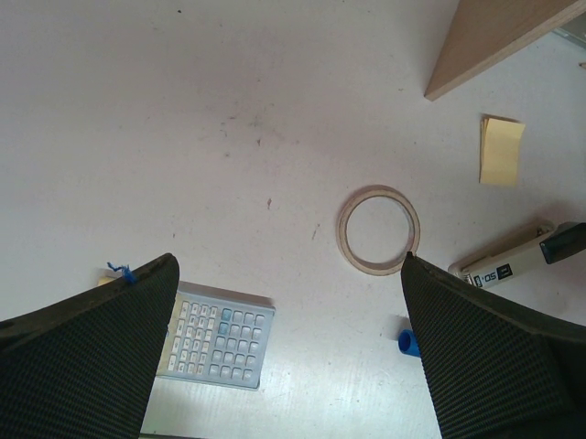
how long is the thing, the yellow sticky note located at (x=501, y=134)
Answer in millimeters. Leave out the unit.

76

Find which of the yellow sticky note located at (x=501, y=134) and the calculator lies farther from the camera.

yellow sticky note

